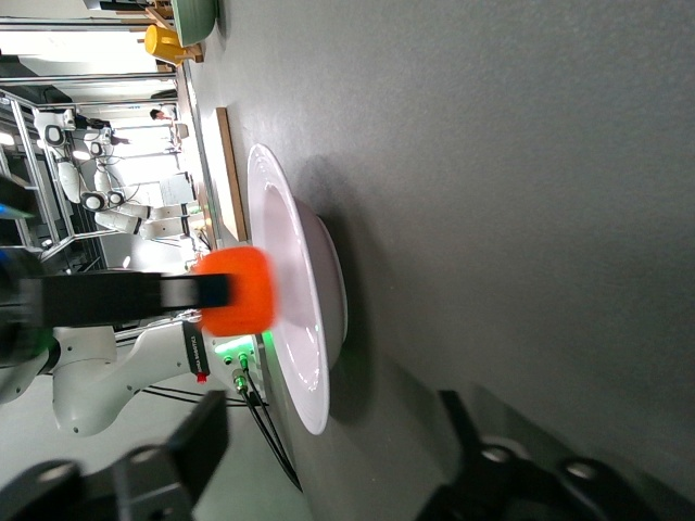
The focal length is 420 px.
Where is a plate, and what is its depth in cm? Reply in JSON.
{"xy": [300, 320], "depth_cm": 36.6}
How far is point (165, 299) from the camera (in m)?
0.277
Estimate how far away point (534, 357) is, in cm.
13.2
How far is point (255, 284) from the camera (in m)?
0.304
